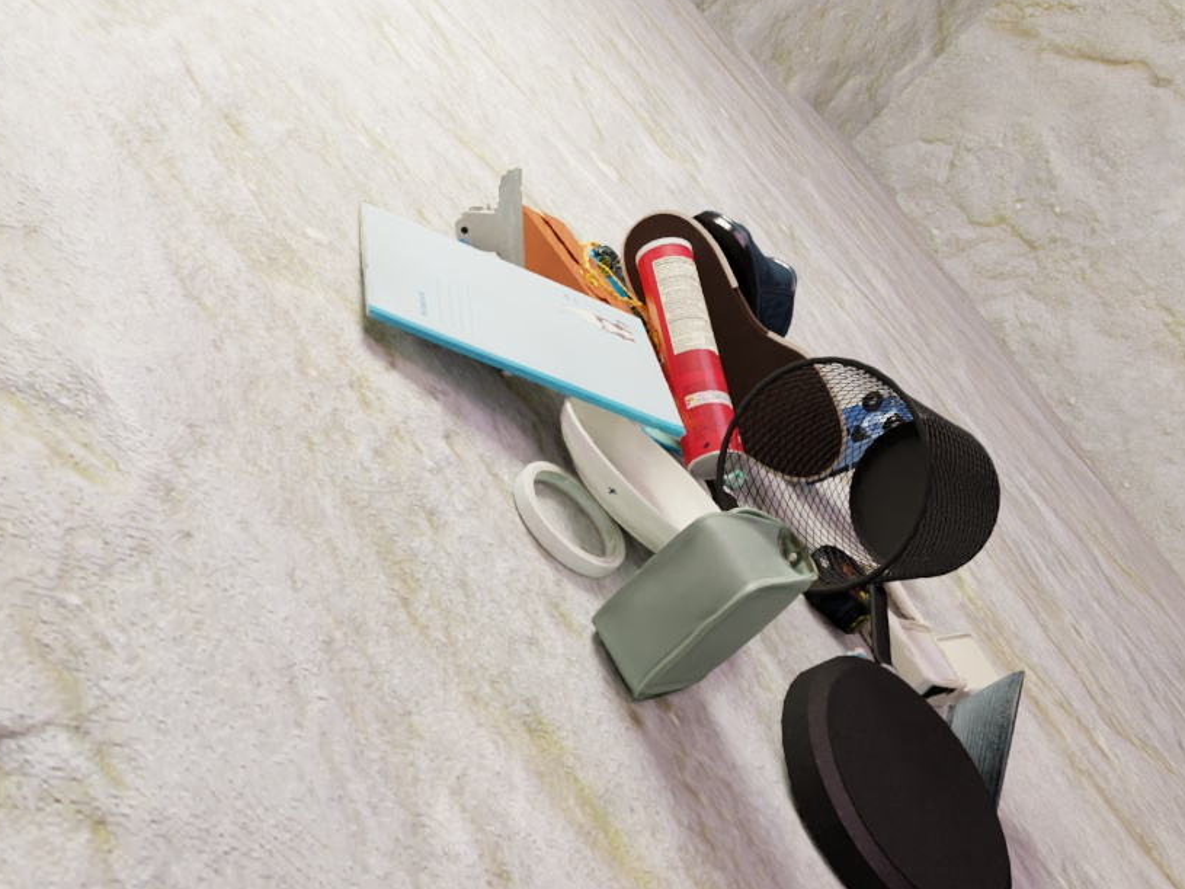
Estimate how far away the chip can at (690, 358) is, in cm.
115.5
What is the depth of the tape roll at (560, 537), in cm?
91.6
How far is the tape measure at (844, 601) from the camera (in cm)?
117.9
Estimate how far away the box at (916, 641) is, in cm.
126.7
